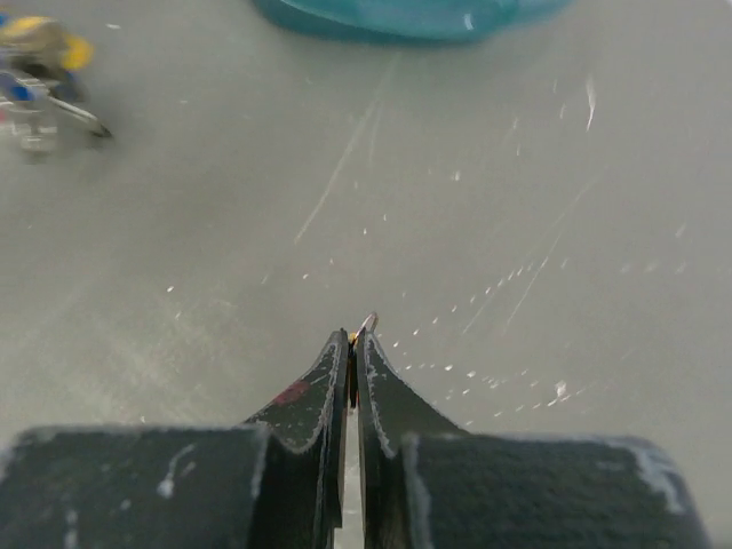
<question>Can you tell if point 461,25 is more than 0.43 metres away from the camera? Yes or no?</question>
<answer>No</answer>
<question>Can you tell if point 603,422 is more than 0.2 metres away from the camera? Yes or no?</question>
<answer>Yes</answer>
<question>Can you tell if point 18,376 is more than 0.2 metres away from the camera? Yes or no?</question>
<answer>Yes</answer>
<question>Can you tell if point 333,407 is more than 0.17 metres away from the camera? Yes or no?</question>
<answer>No</answer>
<question>Can you tell if point 5,168 is more than 0.1 metres away from the camera? Yes or no?</question>
<answer>Yes</answer>
<question>Can you tell if point 585,152 is more than 0.2 metres away from the camera? Yes or no?</question>
<answer>Yes</answer>
<question>From this vantage point, how far off is point 366,138?</question>
<answer>0.303 metres</answer>
